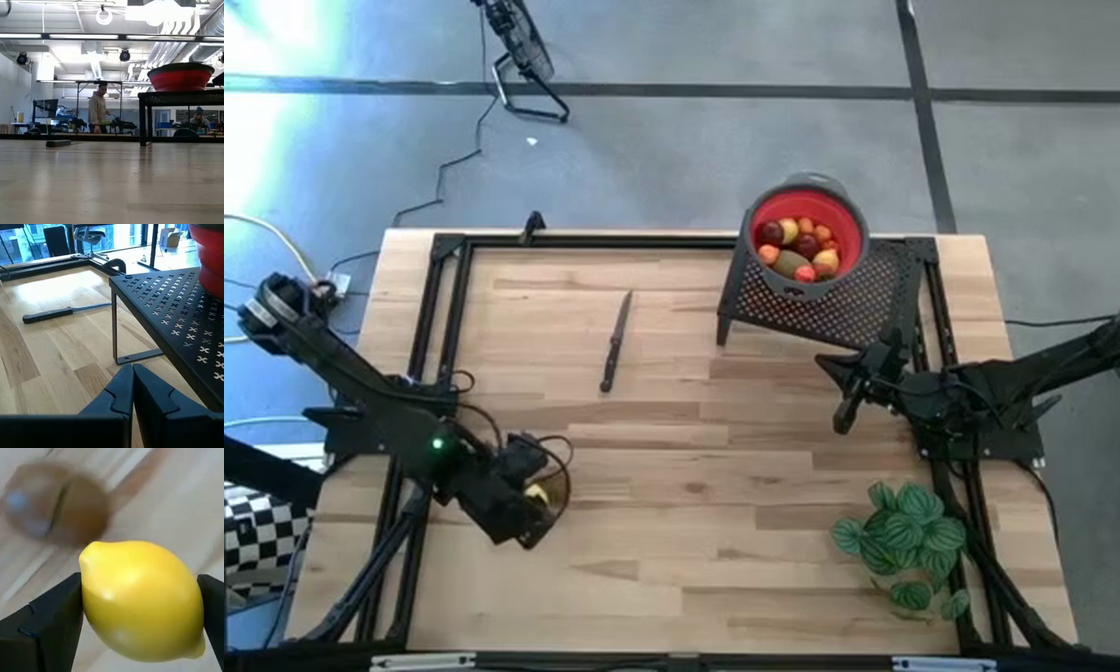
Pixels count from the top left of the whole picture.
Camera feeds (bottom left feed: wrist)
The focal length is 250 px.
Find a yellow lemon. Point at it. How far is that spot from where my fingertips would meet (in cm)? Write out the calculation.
Where the fingertips would meet: at (139, 587), depth: about 11.0 cm
Yellow lemon: at (142, 598), depth: about 8.2 cm
Ahead = object depth - fingertip depth = 8.2 - 11.0 = -2.8 cm
Right of the fingertips: about -0.1 cm
Down from the fingertips: about -0.1 cm
Distance = sqrt(ahead^2 + right^2 + down^2) = sqrt((-2.8)^2 + (-0.1)^2 + (-0.1)^2) = 2.8 cm
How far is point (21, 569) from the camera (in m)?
0.179
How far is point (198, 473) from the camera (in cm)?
21.0
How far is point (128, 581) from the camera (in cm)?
8.4
